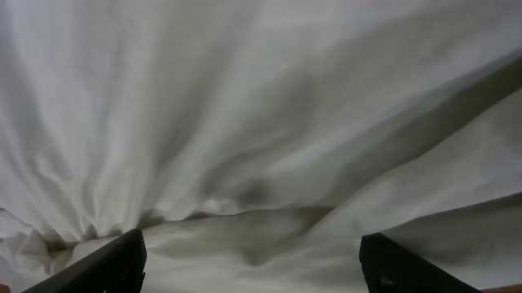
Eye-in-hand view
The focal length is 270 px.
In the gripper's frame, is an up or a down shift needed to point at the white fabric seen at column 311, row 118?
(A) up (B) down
(A)

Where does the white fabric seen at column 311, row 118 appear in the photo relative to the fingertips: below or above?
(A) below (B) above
(B)

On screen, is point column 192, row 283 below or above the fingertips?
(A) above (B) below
(B)

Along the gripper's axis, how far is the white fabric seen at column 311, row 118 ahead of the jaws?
0.3 inches.

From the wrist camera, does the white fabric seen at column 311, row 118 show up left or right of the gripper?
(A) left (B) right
(B)

